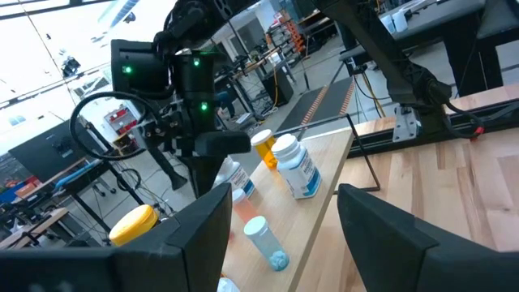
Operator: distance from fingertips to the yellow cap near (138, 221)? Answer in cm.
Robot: 19.6
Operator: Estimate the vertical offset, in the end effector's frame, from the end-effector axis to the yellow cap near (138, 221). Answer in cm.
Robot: 9.6 down
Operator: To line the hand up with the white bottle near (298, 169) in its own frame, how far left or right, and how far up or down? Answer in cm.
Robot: 3.7 to the right, then 9.2 down
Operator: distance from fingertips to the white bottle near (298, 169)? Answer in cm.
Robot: 24.6
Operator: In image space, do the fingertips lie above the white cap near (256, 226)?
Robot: yes
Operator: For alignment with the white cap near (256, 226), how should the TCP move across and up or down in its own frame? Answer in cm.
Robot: 1.6 to the left, then 11.4 down
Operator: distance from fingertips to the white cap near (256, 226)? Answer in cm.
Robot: 17.5
